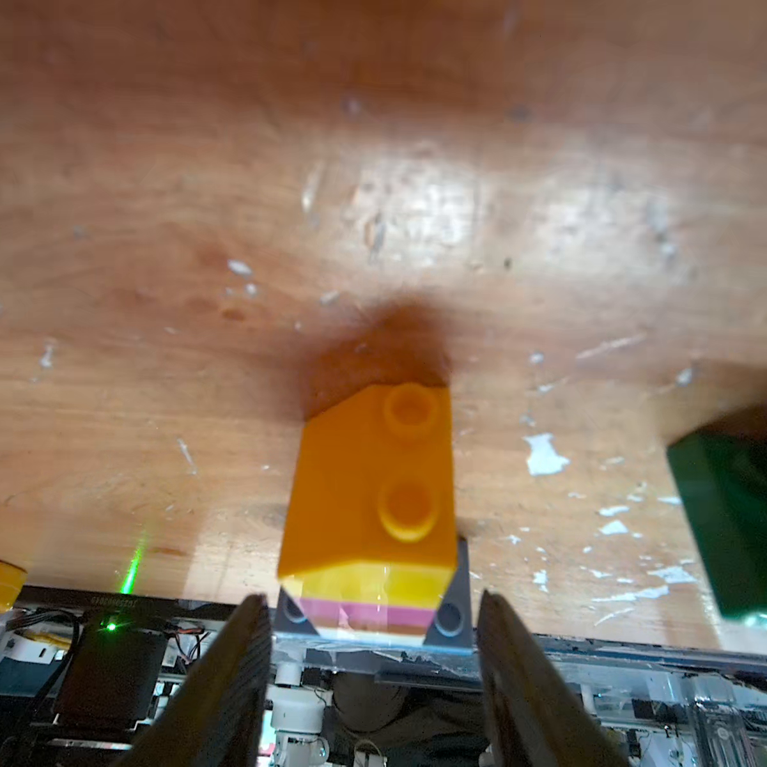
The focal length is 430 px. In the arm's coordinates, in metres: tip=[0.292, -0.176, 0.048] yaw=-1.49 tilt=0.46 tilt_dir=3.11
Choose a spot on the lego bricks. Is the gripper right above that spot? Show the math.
Lego bricks: at (371, 492)
Spot straight below the gripper: (373, 467)
Error right in the picture ≈ 0.000 m
Error up in the picture ≈ 0.041 m (as if seen from straight overhead; perspective puts the point's pixel below the landing spot)
Picture right, in the arm's axes = (cos(yaw), sin(yaw)) = (cos(-1.49), sin(-1.49)) = (0.081, -0.997)
Picture up, in the arm's axes = (-sin(yaw), cos(yaw)) = (0.997, 0.081)
Move = error right × picture right + error up × picture up = 0.000 × (0.081, -0.997) + 0.041 × (0.997, 0.081) = (0.041, 0.003) m
Target = tip + move = (0.292, -0.176) + (0.041, 0.003) = (0.333, -0.173) m
Length of the move = √(0.041² + 0.003²) = 0.041 m
Lined up (within 0.02 m)? 0.041 ≥ 0.02, so no
